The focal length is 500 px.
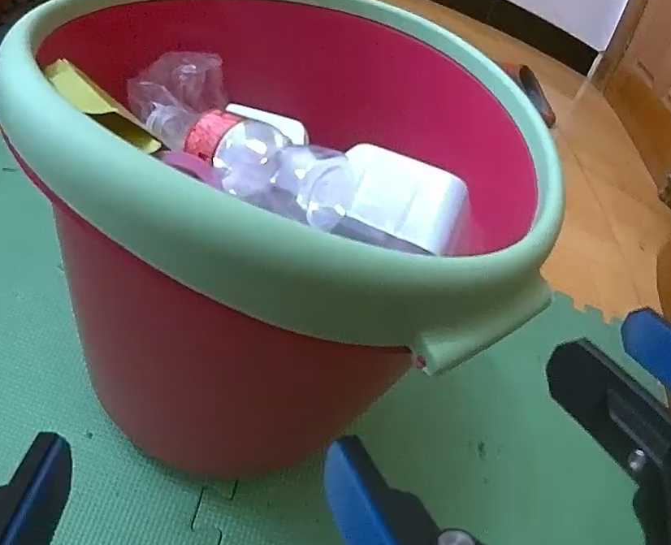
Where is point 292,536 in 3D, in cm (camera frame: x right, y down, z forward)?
(-2.1, 18.1, 31.1)

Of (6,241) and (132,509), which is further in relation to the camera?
(6,241)

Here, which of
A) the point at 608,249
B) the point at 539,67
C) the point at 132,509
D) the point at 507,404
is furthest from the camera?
the point at 539,67

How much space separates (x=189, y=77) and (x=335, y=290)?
0.673ft

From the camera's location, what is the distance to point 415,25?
0.280 m

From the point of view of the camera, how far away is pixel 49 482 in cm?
8.6

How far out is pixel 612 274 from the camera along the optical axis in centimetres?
71.4

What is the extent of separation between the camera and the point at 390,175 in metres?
0.174

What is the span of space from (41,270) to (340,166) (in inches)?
12.90

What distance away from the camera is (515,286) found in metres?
0.161

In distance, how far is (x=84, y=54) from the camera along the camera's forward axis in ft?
0.681

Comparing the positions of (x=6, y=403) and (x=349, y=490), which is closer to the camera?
(x=349, y=490)

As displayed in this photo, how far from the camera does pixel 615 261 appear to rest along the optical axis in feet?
2.447

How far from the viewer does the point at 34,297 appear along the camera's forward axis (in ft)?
1.179

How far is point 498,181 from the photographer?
0.254m

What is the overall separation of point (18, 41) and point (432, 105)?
232 mm

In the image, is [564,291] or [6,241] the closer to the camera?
[6,241]

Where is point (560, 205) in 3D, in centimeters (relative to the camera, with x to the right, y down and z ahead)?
(9.4, -2.8, 19.0)

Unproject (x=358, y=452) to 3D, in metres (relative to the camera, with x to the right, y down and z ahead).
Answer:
(0.007, 0.041, 0.111)

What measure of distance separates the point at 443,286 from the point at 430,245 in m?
0.030

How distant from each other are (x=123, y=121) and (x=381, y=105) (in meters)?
0.196

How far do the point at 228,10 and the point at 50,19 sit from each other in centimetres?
13.0

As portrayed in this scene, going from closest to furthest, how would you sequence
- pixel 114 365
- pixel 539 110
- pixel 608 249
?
pixel 114 365, pixel 608 249, pixel 539 110
